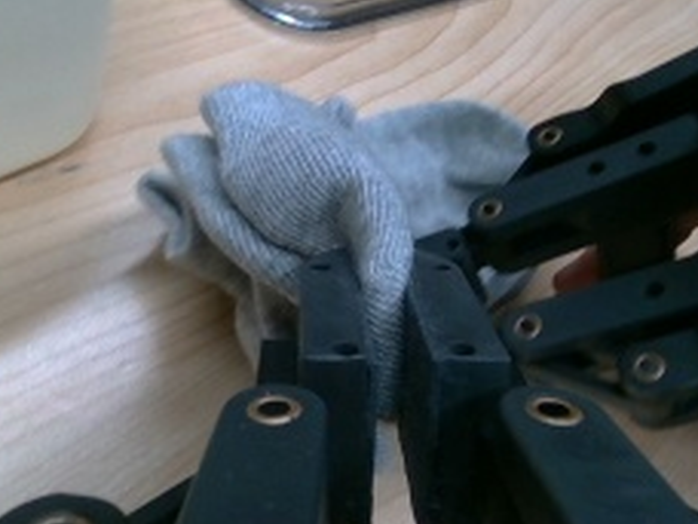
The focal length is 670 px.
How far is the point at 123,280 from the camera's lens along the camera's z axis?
0.525 ft

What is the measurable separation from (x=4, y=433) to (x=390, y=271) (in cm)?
9.2

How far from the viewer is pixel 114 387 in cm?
14.5

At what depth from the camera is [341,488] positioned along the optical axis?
75 millimetres

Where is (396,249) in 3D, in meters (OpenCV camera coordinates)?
(0.006, -0.002, 0.094)

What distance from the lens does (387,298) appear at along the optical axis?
0.092m

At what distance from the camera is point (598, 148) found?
0.157 metres

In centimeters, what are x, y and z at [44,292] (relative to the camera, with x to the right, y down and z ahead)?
(-7.1, 0.7, 15.1)

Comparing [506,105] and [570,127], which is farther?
[506,105]

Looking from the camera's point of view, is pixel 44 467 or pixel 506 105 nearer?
pixel 44 467

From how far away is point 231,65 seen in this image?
0.215 metres

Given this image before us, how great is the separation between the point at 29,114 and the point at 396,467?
0.390ft

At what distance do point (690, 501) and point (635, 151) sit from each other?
101mm

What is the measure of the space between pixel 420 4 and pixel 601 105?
135 millimetres

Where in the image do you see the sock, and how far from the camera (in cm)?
[304,182], 10.1 cm

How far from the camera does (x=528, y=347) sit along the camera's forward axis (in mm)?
127

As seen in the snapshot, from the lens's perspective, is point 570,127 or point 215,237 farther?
point 570,127

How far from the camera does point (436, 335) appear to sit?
0.079m
